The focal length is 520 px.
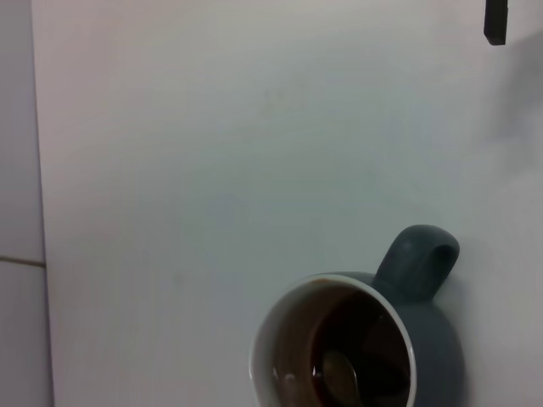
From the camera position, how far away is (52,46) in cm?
52.4

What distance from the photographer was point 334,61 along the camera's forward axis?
35.3 centimetres

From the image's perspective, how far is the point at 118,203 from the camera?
429mm

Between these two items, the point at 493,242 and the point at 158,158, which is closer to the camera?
the point at 493,242

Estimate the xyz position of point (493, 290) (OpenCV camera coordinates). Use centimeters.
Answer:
(11.9, 4.4, 27.2)

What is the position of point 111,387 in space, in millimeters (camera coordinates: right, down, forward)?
(-115, 136, 389)

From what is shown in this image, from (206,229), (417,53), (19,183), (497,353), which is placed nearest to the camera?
(497,353)

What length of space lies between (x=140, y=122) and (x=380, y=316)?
261 millimetres

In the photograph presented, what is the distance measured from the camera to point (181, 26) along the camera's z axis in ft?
1.433

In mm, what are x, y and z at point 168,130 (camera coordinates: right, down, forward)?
(-79, -61, 419)

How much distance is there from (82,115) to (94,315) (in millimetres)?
184

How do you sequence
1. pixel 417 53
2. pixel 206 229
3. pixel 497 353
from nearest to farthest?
pixel 497 353
pixel 417 53
pixel 206 229

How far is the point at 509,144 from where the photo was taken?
28.4cm

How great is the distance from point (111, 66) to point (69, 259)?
6.94 inches

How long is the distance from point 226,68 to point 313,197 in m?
0.134

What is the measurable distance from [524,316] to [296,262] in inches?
5.23

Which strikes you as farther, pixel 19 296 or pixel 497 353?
pixel 19 296

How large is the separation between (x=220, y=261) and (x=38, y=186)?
0.724 feet

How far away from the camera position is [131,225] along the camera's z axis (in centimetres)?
41.6

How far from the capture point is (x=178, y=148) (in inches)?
16.09

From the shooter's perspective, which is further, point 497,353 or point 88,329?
point 88,329

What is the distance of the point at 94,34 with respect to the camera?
1.622ft

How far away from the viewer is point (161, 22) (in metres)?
0.450
